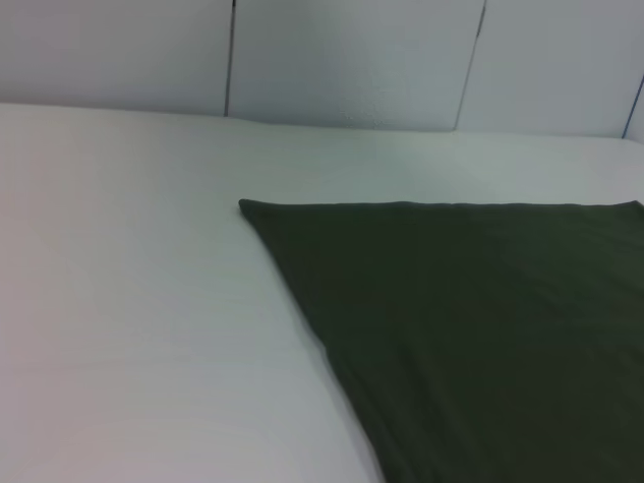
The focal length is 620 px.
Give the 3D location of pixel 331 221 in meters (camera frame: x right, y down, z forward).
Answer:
(0.009, -0.021, 0.630)

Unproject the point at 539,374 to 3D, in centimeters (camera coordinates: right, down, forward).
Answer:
(15.1, 9.3, 43.6)

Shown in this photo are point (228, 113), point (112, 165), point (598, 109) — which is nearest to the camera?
point (112, 165)

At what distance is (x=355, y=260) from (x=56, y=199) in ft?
0.949

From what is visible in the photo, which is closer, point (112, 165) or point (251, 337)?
point (251, 337)

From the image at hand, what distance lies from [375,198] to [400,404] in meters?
0.364

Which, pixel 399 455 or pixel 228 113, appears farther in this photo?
pixel 228 113

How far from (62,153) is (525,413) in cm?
56.2

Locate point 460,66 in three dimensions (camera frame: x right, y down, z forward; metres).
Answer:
(0.226, -0.286, 1.024)

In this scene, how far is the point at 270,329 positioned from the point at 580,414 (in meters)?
0.211

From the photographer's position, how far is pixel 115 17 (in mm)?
834

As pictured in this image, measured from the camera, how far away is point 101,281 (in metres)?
0.469

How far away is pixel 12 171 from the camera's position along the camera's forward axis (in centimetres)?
63.6

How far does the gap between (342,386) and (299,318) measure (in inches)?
3.20

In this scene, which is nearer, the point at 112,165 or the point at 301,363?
the point at 301,363

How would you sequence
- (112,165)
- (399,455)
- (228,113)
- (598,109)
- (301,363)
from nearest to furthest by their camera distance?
(399,455) → (301,363) → (112,165) → (228,113) → (598,109)

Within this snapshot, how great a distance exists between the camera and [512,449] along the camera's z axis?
0.361 meters

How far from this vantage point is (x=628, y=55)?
1.133 meters

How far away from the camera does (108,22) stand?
2.735ft

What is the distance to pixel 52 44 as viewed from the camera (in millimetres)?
822

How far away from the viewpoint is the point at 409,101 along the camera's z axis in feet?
3.345

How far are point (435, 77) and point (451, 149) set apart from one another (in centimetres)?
14.2

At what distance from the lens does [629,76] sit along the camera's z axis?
1.156 m
